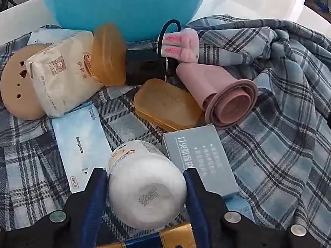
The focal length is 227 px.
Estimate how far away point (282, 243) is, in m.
0.060
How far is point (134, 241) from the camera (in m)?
0.135
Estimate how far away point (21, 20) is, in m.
0.315
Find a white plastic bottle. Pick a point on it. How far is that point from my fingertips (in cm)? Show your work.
Where the fingertips would meet: at (144, 174), depth ~ 13.1 cm
White plastic bottle: at (147, 191), depth ~ 10.0 cm
Ahead = object depth - fingertip depth = 10.0 - 13.1 = -3.1 cm
Right of the fingertips ~ 0.1 cm
Down from the fingertips ~ 0.0 cm
Total distance = sqrt(ahead**2 + right**2 + down**2) = sqrt((-3.1)**2 + 0.1**2 + 0.0**2) = 3.1 cm
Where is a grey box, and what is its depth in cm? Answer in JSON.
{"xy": [200, 157], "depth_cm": 17.3}
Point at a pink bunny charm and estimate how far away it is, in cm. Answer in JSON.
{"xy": [182, 45], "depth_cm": 21.0}
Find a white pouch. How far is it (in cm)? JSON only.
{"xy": [60, 80], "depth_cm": 17.6}
